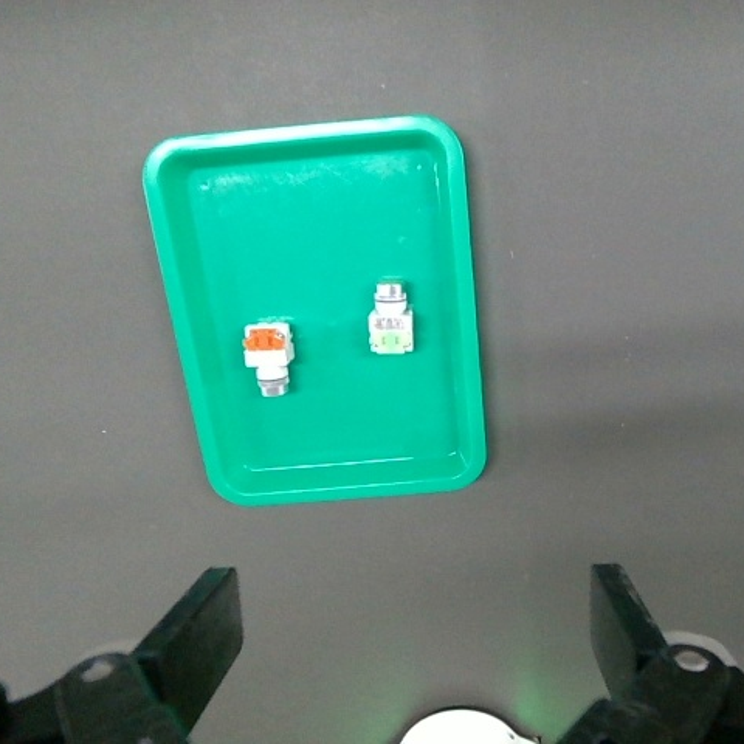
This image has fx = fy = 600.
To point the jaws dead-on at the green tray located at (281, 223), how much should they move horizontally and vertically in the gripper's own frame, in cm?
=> 14.3 centimetres to the left, then 16.5 centimetres up
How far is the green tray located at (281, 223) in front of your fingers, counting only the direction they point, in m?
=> 0.375 metres
